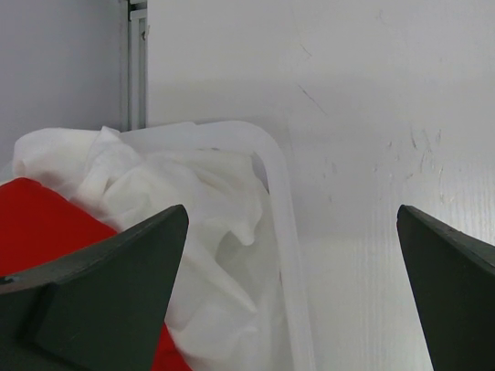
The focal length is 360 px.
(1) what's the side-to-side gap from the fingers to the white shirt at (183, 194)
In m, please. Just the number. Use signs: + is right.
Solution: -0.068
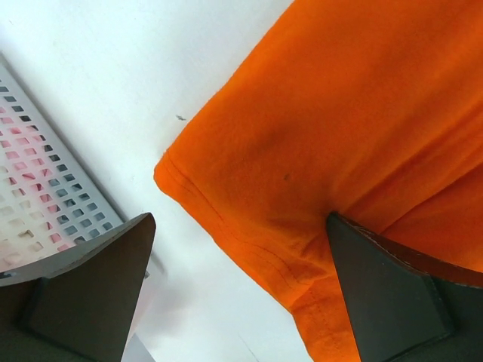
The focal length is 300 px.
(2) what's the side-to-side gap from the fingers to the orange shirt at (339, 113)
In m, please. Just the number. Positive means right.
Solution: +0.041
